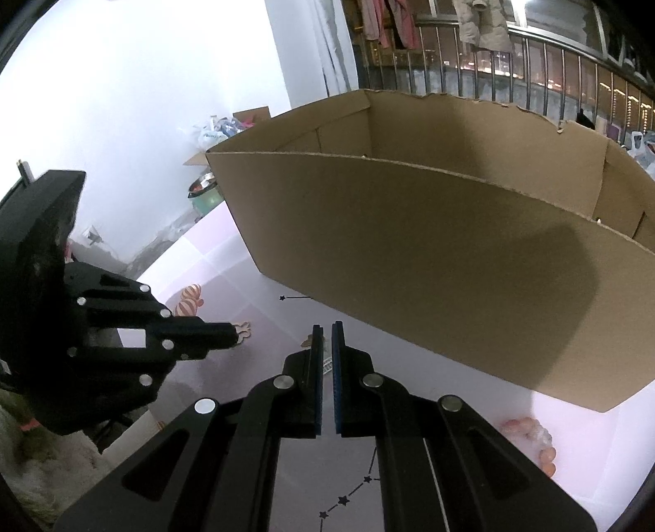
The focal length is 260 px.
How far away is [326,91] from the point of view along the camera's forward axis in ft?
3.795

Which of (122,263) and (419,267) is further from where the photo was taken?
(122,263)

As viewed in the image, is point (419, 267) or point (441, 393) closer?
point (419, 267)

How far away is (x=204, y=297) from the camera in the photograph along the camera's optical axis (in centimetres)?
21.8

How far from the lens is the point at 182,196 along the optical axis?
1.328 meters

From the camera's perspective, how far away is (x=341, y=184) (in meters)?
0.096

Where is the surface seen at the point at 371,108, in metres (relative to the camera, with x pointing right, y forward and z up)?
(0.054, 0.262, 0.190)

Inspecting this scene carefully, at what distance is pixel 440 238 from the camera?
85 mm

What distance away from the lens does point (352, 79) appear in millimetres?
1093

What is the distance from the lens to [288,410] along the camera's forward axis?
6.9 centimetres

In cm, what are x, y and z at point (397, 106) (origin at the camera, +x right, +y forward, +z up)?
(7.9, 24.2, 18.2)

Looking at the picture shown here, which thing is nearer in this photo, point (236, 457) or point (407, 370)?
point (236, 457)

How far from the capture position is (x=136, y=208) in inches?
44.44

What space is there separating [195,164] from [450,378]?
1382mm

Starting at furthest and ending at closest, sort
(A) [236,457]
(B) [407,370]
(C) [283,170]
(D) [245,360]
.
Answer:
(D) [245,360], (B) [407,370], (C) [283,170], (A) [236,457]

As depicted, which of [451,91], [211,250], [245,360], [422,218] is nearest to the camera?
[422,218]

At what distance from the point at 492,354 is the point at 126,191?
5.201 feet

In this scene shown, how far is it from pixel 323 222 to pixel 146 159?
1485 millimetres

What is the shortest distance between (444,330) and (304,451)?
0.103 m

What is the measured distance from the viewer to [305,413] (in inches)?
2.67

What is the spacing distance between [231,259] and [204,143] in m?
1.178

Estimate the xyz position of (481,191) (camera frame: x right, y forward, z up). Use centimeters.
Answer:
(4.5, 6.2, 2.2)

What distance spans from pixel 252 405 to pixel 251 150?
176mm
